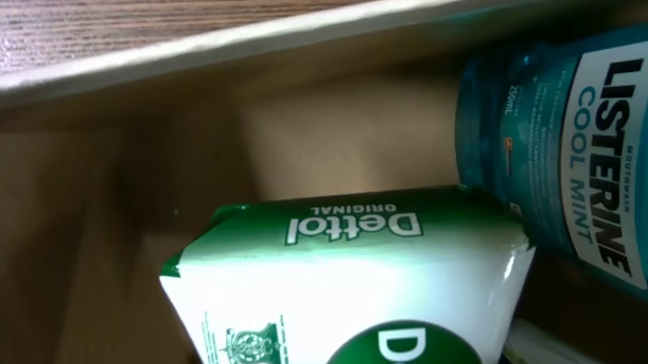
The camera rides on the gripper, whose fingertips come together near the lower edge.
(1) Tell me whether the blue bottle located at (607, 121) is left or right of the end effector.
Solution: right
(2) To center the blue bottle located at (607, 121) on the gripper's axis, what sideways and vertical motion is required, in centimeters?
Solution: right by 5.5 cm, then up by 5.1 cm
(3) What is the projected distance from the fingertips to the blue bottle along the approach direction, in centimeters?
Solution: about 1.9 cm
